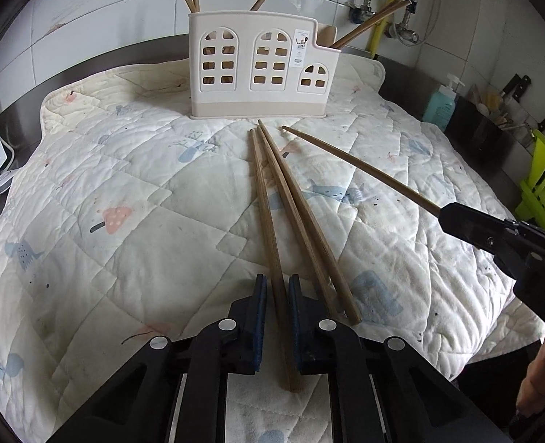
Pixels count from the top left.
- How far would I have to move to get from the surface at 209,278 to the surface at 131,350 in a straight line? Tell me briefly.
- The straight-line distance between the surface at 209,278 and the surface at 131,350 is 64 mm.
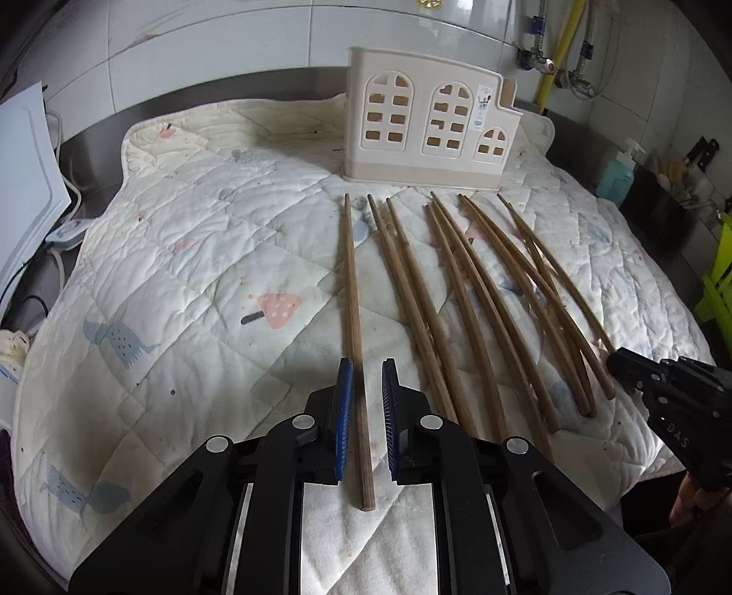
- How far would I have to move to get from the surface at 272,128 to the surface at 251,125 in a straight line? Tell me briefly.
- The straight-line distance between the surface at 272,128 and the surface at 251,125 is 31 mm.
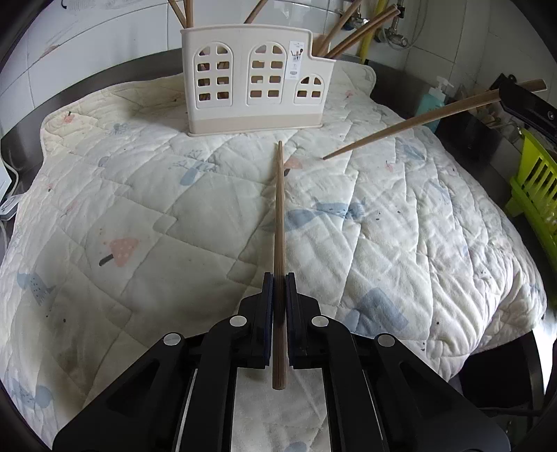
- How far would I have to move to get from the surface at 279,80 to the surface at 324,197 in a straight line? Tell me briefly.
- The straight-line distance between the surface at 279,80 and the surface at 324,197 is 157 mm.
